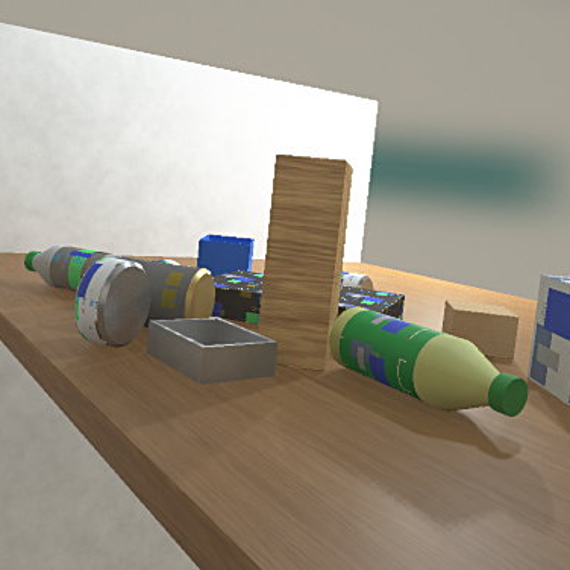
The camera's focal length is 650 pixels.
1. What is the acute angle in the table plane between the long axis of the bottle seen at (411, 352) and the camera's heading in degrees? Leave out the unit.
36
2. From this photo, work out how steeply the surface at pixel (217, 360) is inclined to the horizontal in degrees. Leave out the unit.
90
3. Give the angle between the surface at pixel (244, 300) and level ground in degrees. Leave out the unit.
89
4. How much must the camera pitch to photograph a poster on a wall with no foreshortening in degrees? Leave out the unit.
8
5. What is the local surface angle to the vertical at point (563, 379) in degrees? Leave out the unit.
0
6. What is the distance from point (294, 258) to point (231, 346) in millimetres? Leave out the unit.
112
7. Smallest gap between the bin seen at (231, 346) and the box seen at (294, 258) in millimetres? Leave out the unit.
11
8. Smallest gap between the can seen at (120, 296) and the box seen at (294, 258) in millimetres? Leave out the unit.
117
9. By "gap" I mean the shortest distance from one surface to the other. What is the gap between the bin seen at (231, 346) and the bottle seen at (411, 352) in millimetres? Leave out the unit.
65
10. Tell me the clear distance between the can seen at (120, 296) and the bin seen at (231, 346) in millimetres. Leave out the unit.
26
